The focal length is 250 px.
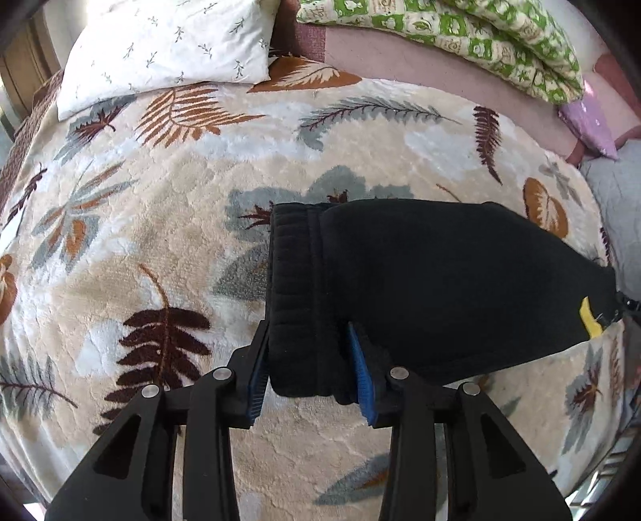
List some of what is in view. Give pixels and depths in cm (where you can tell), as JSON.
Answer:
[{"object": "leaf-patterned blanket", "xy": [160, 225], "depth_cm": 16.6}, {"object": "ribbed waistband", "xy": [293, 289], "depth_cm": 11.4}, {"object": "black pants", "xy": [441, 281], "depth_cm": 12.5}, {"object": "white pillow", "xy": [160, 52]}]

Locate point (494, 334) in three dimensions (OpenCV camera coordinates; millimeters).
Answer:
(118, 46, 119)

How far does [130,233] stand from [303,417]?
0.595 ft

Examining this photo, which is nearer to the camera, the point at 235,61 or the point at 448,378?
the point at 448,378

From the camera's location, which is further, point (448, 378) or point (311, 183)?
point (311, 183)

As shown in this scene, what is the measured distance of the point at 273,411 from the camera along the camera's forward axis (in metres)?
0.123

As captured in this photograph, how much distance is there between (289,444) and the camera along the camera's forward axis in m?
0.115

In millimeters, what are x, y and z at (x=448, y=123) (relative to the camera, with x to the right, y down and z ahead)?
(198, -197, 267)

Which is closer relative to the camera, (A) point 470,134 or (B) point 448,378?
(B) point 448,378

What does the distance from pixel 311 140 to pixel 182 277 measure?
0.170m

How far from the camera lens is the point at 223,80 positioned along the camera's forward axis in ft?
0.793

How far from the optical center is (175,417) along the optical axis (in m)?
0.062

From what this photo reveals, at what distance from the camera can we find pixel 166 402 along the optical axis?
0.064 m

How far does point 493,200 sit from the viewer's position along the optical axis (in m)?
0.209

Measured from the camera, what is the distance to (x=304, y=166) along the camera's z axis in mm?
203

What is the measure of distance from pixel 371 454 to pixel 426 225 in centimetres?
14.8

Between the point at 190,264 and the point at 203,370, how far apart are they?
0.072 m

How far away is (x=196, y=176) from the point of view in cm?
19.0
